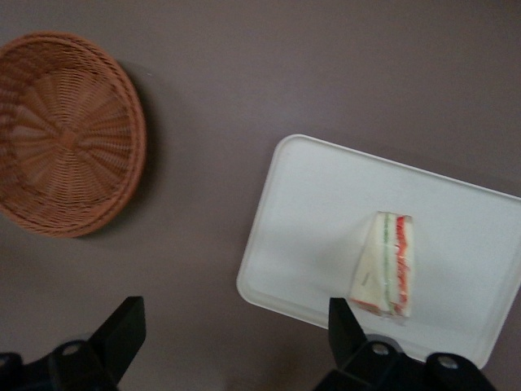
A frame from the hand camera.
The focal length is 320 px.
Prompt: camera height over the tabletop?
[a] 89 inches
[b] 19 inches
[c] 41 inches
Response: b

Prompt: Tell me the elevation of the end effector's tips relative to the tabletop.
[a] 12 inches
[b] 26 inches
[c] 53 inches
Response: a

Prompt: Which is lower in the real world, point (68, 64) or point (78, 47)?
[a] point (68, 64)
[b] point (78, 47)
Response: a

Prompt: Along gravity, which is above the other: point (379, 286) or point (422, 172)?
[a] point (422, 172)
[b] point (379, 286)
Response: b

